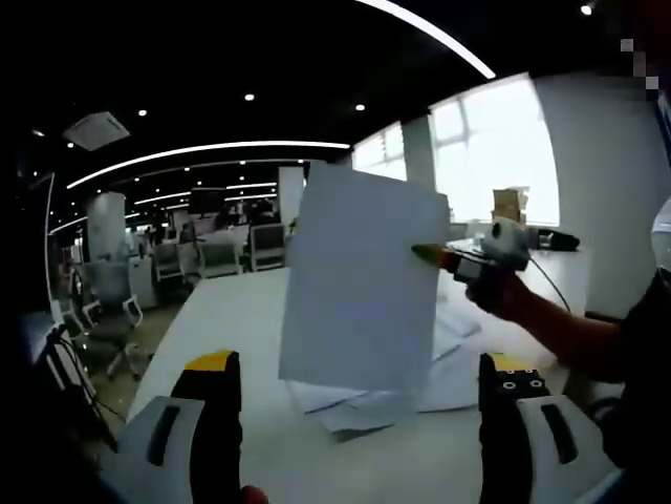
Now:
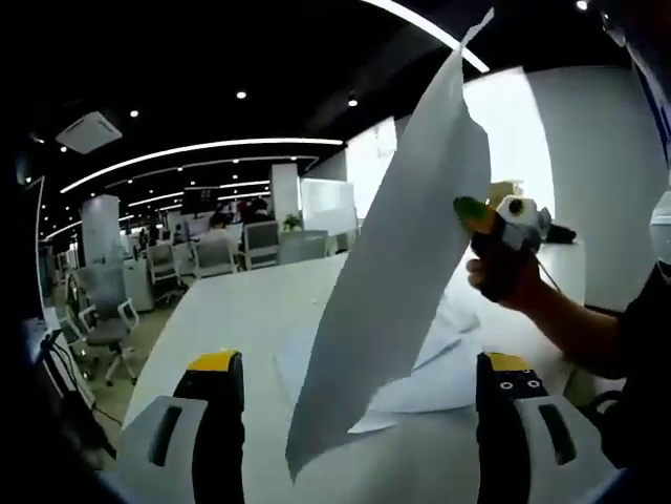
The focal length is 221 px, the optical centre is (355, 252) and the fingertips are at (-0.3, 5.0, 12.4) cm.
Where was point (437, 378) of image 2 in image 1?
[440, 379]
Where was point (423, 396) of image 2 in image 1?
[426, 396]
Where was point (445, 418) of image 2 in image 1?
[446, 417]
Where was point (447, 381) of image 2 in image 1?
[449, 382]
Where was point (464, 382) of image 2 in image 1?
[467, 383]
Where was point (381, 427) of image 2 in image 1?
[382, 425]
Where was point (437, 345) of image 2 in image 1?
[440, 349]
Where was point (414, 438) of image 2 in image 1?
[416, 436]
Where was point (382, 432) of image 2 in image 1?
[383, 430]
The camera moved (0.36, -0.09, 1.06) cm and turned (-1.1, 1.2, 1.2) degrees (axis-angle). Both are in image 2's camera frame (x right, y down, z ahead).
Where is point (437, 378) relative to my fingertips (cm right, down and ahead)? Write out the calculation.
Match in image 1: (440, 379)
Lens distortion: too large to triangulate
Depth ≈ 25.7 cm
Right of the camera ≈ 11.5 cm
Down from the camera ≈ 17.5 cm
From the fingertips = (right, down, depth) - fingertips = (11.5, 17.5, 25.7) - (-0.3, 5.0, 12.4) = (11.8, 12.5, 13.3) cm
Would the fingertips close on that exact spot? no
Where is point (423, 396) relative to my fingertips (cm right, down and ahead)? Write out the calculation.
Match in image 1: (426, 396)
Lens distortion: too large to triangulate
Depth ≈ 22.8 cm
Right of the camera ≈ 8.6 cm
Down from the camera ≈ 18.2 cm
From the fingertips = (right, down, depth) - fingertips = (8.6, 18.2, 22.8) - (-0.3, 5.0, 12.4) = (8.9, 13.2, 10.4) cm
Would the fingertips close on that exact spot? no
